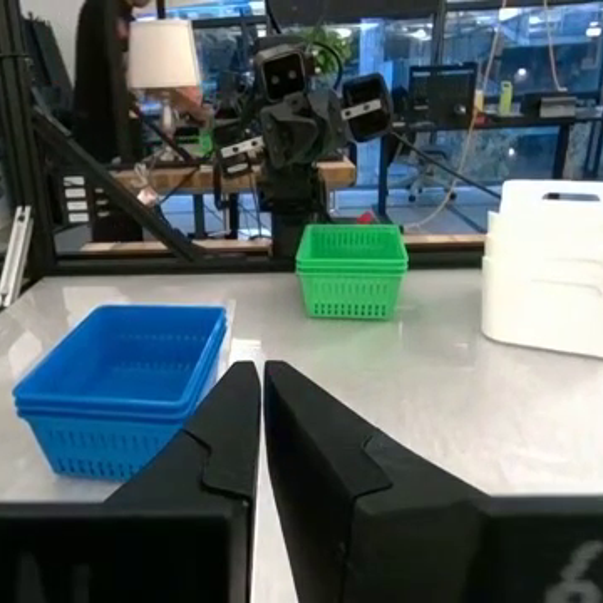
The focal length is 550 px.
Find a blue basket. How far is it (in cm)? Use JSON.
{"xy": [82, 417], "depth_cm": 34.0}
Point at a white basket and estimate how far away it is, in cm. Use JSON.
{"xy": [566, 310], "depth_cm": 49.4}
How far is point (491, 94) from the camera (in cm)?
347.2
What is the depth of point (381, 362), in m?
0.505
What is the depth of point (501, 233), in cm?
49.2
